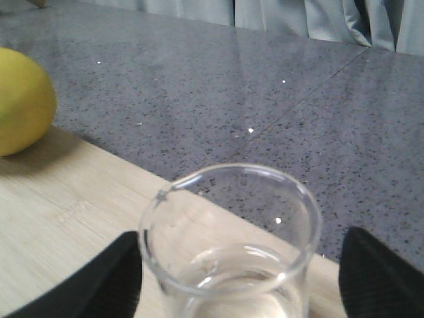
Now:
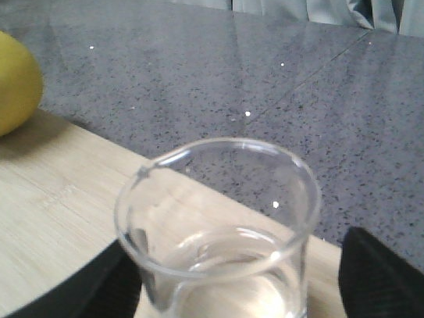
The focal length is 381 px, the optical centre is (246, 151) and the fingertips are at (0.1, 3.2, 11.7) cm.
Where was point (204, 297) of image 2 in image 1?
[212, 311]
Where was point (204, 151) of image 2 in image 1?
[216, 176]
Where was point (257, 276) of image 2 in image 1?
[263, 293]
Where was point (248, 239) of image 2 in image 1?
[255, 257]
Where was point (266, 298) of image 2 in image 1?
[271, 314]
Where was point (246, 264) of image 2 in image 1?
[254, 282]
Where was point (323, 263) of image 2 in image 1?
[323, 279]
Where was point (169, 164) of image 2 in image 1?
[184, 187]
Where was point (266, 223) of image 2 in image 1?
[271, 240]
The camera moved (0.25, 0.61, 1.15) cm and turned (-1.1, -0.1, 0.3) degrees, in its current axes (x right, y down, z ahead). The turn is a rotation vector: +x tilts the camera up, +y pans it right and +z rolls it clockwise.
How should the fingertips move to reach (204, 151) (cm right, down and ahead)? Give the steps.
In image 1: (216, 176)
Lens distortion: small
Corrected for the turn = (216, 176) rotated by (1.1, 0.1, -0.3) degrees = (217, 169)
Shift in y = 169 − 151 = 18 px
Pixels from centre = 169 − 151 = 18 px
Depth = (focal length × move down − pixels from centre × move ahead) / shift = (381 × 0.61 − 18 × 1.15) / 18 = (232.41 − 20.7) / 18 = 211.71 / 18 = 11.8 cm
Right of the camera = (x − centre x) × depth / focal length = (204 − 246) × 11.8 / 381 = -1.3 cm
Down from the camera = (y − centre y) × depth / focal length = (151 − 151) × 11.8 / 381 = 0.0 cm
Offset = (right, down, depth) − fingertips = (-1.3, 0.0, 11.8) − (0.1, 3.2, 11.7) = (-1.4, -3.2, 0.1) cm
Between the fingers? no
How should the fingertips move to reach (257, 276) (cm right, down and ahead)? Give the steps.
In image 1: (263, 293)
Lens distortion: small
Corrected for the turn = (263, 293) rotated by (1.1, 0.1, -0.3) degrees = (264, 285)
Shift in y = 285 − 276 = 9 px, too small to triangulate
Depth by eye ≈ 12.1 cm
Right of the camera = (x − centre x) × depth / focal length = (257 − 246) × 12.1 / 381 = 0.3 cm
Down from the camera = (y − centre y) × depth / focal length = (276 − 151) × 12.1 / 381 = 4.0 cm
Offset = (right, down, depth) − fingertips = (0.3, 4.0, 12.1) − (0.1, 3.2, 11.7) = (0.2, 0.8, 0.4) cm
Between the fingers? yes
